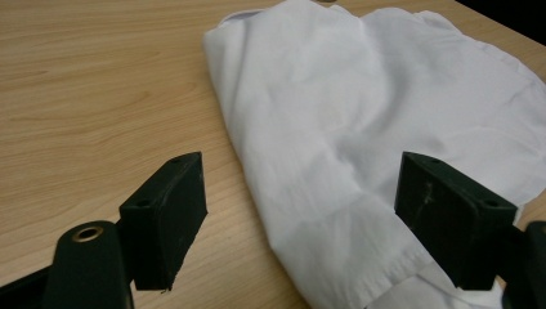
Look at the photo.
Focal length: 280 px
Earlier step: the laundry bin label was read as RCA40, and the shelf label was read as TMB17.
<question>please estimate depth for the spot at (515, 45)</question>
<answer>0.41 metres.</answer>
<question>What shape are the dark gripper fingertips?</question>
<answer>Blocky, with angled edges</answer>
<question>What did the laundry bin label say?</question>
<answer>RCA40</answer>
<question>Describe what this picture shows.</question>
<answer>A piece of white cloth lies rumpled on a light wood-grain surface, with two black gripper fingers at either side in the foreground.</answer>
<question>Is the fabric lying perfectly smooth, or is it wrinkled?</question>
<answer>Wrinkled</answer>
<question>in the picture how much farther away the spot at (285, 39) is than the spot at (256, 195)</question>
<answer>0.06 metres.</answer>
